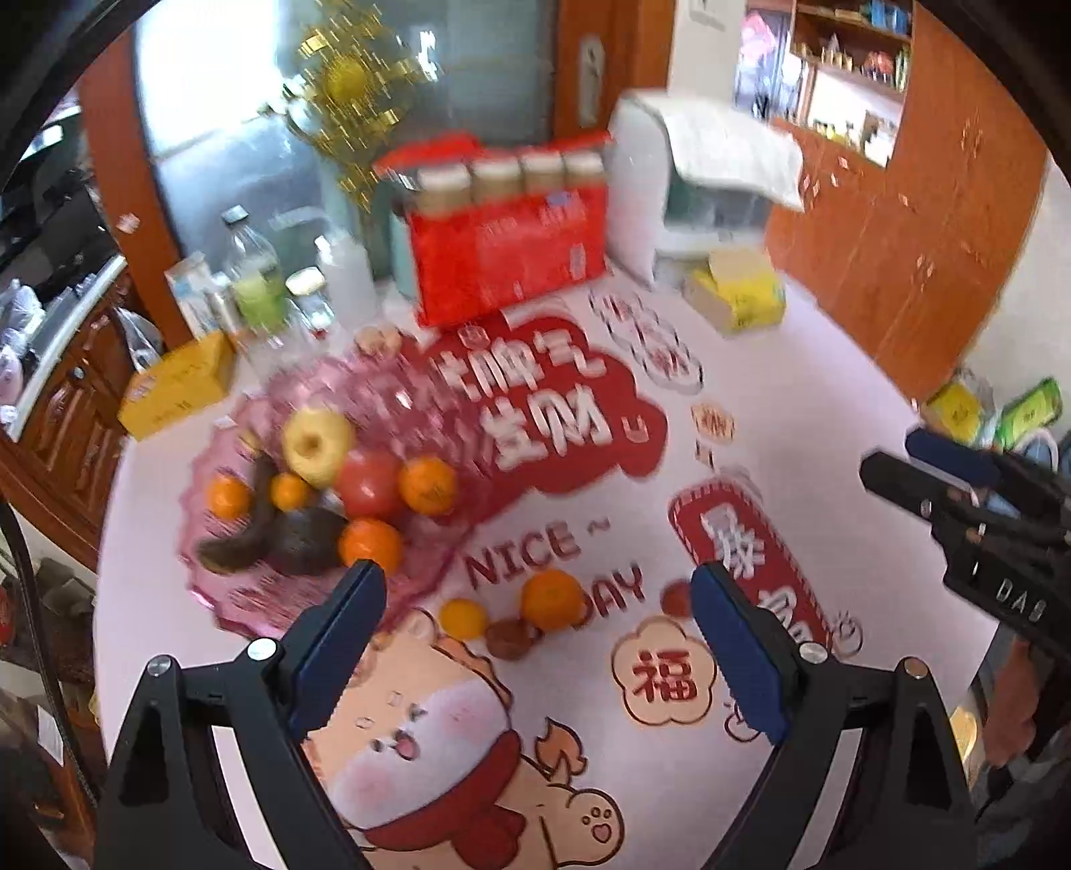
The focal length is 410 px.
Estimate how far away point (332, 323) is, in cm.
50.6
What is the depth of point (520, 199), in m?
0.41
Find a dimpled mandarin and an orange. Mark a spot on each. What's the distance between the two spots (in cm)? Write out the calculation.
Dimpled mandarin: pixel (552, 596), depth ≈ 27.0 cm
Orange: pixel (366, 539), depth ≈ 26.2 cm
Offset in the image plane ≈ 13.3 cm
Depth offset = 27.0 − 26.2 = 0.8 cm
Distance = √(offset in the image plane² + depth offset²) = √(13.3² + 0.8²) = 13.3 cm
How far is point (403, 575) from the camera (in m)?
0.27
